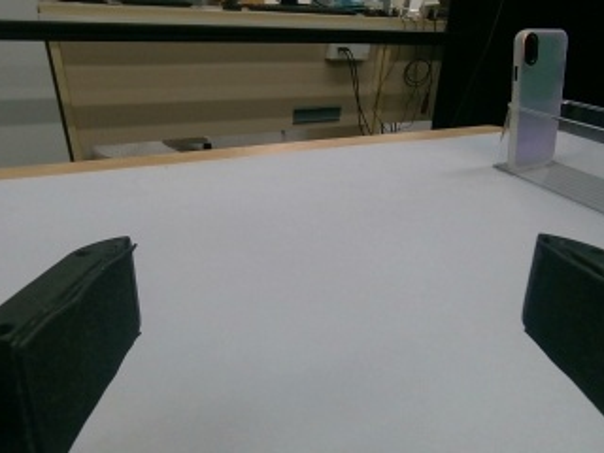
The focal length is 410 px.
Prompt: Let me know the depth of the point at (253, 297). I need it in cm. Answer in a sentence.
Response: The depth of the point at (253, 297) is 24.8 cm.

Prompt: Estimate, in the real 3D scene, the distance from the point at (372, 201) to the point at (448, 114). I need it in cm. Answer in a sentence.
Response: A straight line from the point at (372, 201) to the point at (448, 114) would be 133.5 cm long.

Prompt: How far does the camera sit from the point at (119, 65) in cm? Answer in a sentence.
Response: The camera's distance to the point at (119, 65) comes out to 128.5 cm.

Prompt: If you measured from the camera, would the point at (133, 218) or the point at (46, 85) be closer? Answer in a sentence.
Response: Looking at the point at (133, 218) and the point at (46, 85), the camera sits closer to the point at (133, 218).

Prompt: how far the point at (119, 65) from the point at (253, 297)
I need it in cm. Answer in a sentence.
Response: The real-world distance between the point at (119, 65) and the point at (253, 297) is approximately 130.2 cm.

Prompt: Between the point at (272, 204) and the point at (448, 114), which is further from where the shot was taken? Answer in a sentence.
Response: For the point at (448, 114) versus the point at (272, 204), the deeper object is the point at (448, 114).

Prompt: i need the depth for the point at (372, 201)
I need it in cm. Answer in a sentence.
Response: The depth at the point at (372, 201) is 38.2 cm.

